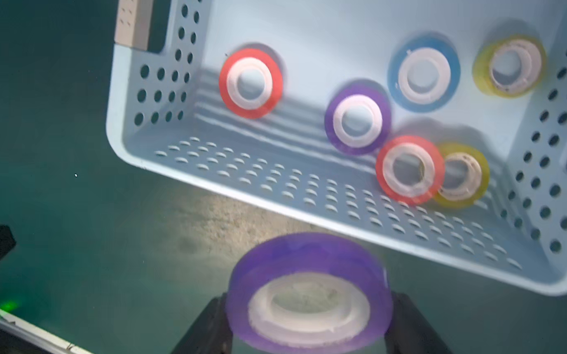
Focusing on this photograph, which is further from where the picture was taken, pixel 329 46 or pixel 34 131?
pixel 34 131

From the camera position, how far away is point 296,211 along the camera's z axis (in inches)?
6.67

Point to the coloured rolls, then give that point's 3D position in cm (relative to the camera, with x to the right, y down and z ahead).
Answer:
(357,117), at (6.3, -4.8, 23.1)

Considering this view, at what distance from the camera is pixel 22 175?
290mm

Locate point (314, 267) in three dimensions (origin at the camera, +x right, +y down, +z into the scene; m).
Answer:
(0.008, 0.022, 0.075)

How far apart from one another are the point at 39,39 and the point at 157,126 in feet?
0.536

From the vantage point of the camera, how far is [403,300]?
0.088 metres

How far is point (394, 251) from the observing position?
252mm

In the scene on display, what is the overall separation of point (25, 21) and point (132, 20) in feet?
0.597

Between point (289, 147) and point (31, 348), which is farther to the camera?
point (31, 348)

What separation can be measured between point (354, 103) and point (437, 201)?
9.9 cm

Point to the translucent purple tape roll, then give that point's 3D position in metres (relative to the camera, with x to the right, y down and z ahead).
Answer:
(310, 262), at (0.007, 0.021, 0.075)

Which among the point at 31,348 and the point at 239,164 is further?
the point at 31,348

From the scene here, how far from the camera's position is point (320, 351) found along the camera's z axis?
9.9cm

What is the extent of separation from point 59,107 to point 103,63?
0.061 metres

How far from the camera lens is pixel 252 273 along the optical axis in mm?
81

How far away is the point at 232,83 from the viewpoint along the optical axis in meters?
0.233

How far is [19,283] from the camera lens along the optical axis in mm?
320

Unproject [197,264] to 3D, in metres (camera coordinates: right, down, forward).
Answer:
(-0.084, 0.079, 0.283)
